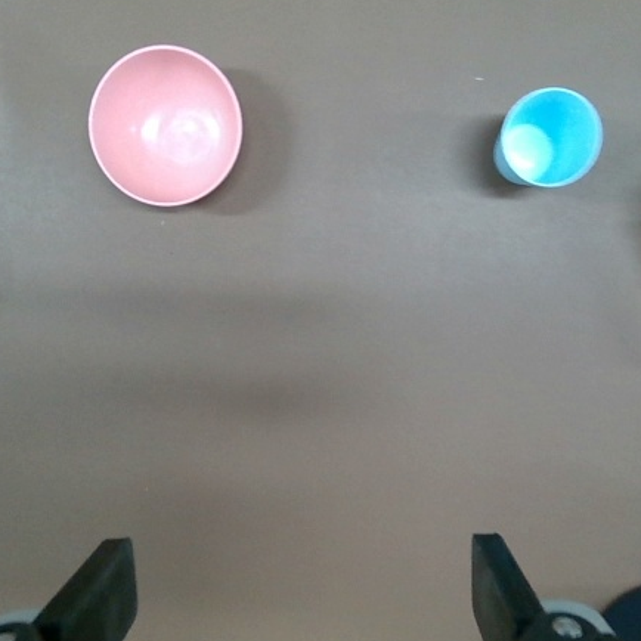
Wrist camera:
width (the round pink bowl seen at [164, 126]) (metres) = 0.131
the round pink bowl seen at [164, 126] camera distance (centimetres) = 53.1
